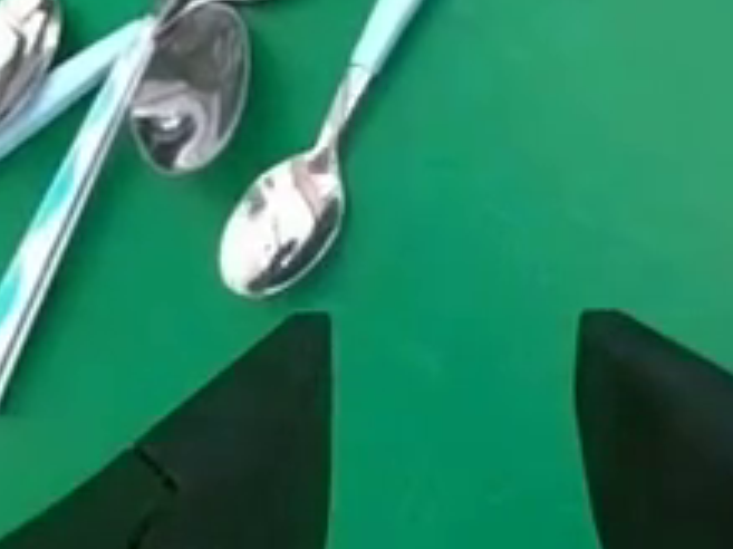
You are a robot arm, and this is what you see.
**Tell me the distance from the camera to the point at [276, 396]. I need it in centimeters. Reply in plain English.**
It's roughly 8.4 centimeters from the lens.

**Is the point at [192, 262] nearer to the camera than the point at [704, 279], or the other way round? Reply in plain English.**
Going with the point at [704, 279].

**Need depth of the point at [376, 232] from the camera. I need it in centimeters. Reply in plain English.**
I'd estimate 29.1 centimeters.

